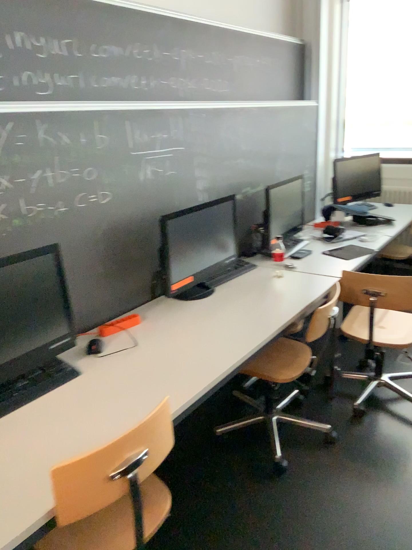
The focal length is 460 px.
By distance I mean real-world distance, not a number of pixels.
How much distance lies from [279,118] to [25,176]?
2.00m

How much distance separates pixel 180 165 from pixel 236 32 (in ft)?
3.41

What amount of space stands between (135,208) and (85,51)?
69 cm

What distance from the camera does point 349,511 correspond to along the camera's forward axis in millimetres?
1888

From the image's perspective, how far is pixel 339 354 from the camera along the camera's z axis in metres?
2.69

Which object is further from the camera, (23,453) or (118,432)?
(118,432)

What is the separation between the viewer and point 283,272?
2.61 m

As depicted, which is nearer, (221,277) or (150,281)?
(150,281)

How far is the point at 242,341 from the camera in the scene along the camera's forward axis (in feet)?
5.99

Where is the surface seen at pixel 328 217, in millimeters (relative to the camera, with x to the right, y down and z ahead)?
(937, -395, 3469)

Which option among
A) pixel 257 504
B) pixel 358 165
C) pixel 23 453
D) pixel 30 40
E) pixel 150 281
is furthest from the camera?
pixel 358 165

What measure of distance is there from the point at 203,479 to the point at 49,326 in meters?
1.05

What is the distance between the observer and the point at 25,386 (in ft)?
5.01

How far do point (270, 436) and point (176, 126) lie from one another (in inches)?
65.0

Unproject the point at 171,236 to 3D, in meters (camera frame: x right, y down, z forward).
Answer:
(-0.15, -0.15, 2.08)

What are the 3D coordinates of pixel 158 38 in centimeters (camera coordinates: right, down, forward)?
(-23, -114, 227)

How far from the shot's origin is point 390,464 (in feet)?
6.98

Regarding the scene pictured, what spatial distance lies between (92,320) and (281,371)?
91 cm

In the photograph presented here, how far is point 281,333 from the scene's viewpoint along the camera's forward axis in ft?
7.99

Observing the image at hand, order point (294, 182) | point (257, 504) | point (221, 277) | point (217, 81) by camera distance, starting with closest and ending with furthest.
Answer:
1. point (257, 504)
2. point (221, 277)
3. point (217, 81)
4. point (294, 182)

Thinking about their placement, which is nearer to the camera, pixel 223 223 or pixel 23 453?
pixel 23 453

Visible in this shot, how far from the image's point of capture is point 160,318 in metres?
2.10

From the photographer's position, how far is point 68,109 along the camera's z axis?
1792 mm
